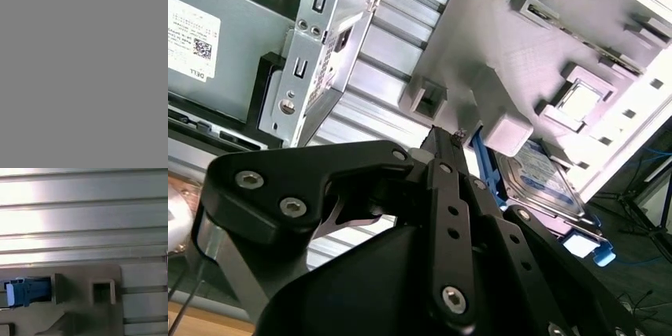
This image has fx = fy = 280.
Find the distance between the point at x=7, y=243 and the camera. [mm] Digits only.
381
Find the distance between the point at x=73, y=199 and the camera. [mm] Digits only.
379
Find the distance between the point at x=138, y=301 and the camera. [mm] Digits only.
360
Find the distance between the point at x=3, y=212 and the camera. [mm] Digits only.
385
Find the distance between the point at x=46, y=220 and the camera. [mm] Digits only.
380
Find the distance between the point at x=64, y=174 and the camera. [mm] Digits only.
383
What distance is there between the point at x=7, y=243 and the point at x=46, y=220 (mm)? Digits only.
61
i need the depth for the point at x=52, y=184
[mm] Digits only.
383
